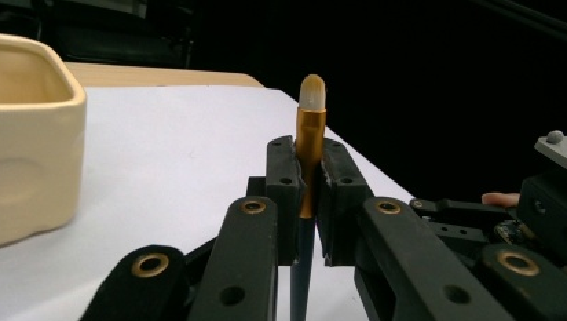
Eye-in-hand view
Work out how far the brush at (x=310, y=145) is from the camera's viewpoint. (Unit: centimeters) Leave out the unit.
9.8
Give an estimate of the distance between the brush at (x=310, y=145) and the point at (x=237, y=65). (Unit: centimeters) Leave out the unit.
149.4
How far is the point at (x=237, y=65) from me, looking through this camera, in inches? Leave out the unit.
58.9
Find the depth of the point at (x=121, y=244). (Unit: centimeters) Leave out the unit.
23.1
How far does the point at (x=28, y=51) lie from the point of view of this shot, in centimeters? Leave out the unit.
19.6
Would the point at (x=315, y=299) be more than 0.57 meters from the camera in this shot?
no
